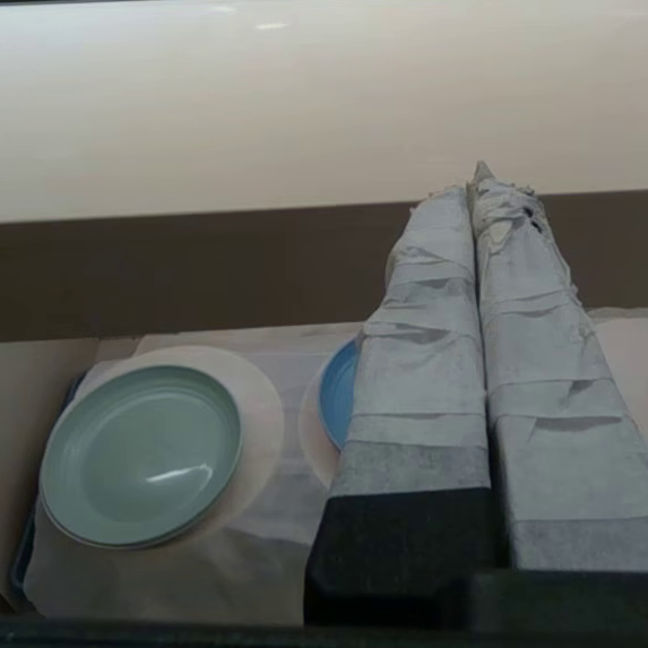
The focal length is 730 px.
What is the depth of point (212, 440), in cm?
72.3
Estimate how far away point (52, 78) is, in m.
0.468
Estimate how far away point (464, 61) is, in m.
0.482
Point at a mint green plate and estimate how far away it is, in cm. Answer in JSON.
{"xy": [144, 446], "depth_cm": 72.6}
